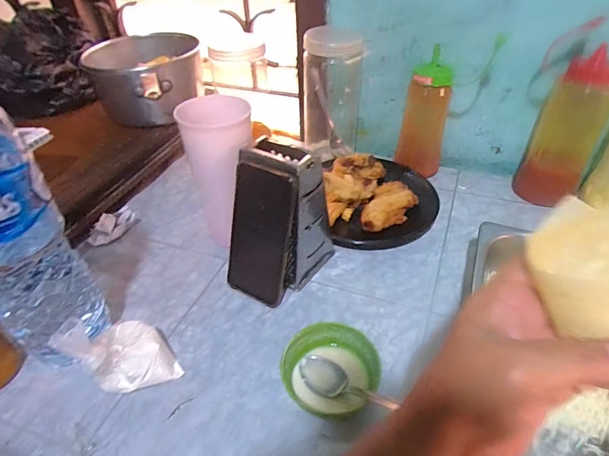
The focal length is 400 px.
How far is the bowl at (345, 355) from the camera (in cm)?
39.3
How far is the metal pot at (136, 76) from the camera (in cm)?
67.7
